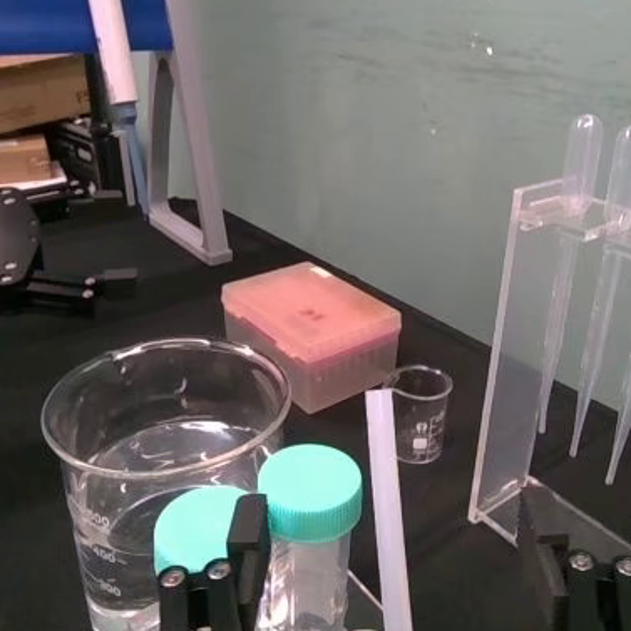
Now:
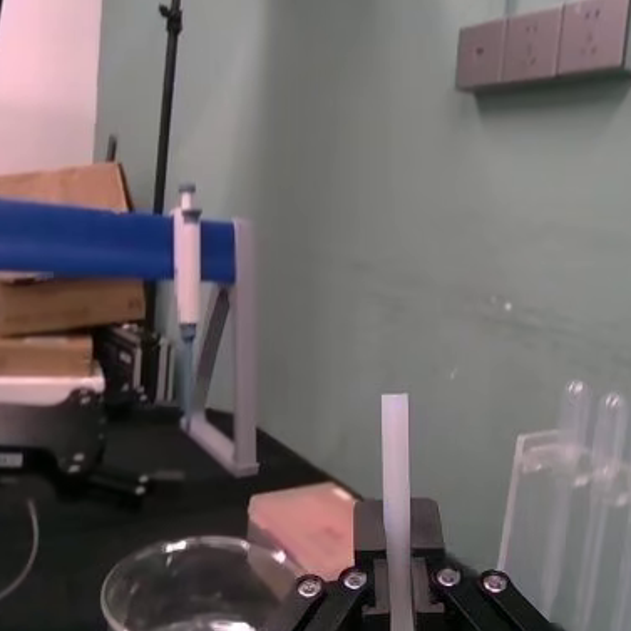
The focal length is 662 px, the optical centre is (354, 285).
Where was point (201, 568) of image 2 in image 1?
[159, 372]
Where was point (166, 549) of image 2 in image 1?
[117, 357]
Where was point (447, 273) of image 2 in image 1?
[419, 19]
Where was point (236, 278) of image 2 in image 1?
[174, 42]
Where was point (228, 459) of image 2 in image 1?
[199, 249]
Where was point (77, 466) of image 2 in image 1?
[10, 275]
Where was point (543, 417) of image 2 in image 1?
[529, 172]
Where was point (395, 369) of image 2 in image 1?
[370, 133]
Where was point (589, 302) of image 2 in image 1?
[582, 36]
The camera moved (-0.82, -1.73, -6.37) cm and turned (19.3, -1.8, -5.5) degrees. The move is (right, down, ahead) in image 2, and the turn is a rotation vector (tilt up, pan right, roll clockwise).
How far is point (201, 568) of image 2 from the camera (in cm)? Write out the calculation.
In image 1: (159, 372)
Lens distortion: small
Without the rotation = (159, 372) rotated by (-19.3, 1.8, 5.5) degrees = (143, 596)
Parallax in x = 143 - 201 = -58 px
Pixels from centre = 143 - 354 = -211 px
Depth = (focal length * move right - pixels from centre * move ahead) / parallax = (662 * (-0.82) - (-211) * (-6.37)) / (-58) = (-542.84 - 1344.07) / (-58) = -1886.91 / (-58) = 32.5 cm
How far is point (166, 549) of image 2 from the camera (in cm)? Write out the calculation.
In image 1: (117, 357)
Lens distortion: small
Without the rotation = (117, 357) rotated by (-19.3, 1.8, 5.5) degrees = (102, 573)
Parallax in x = 102 - 166 = -64 px
Pixels from centre = 102 - 354 = -252 px
Depth = (focal length * move right - pixels from centre * move ahead) / parallax = (662 * (-0.82) - (-252) * (-6.37)) / (-64) = (-542.84 - 1605.24) / (-64) = -2148.08 / (-64) = 33.6 cm
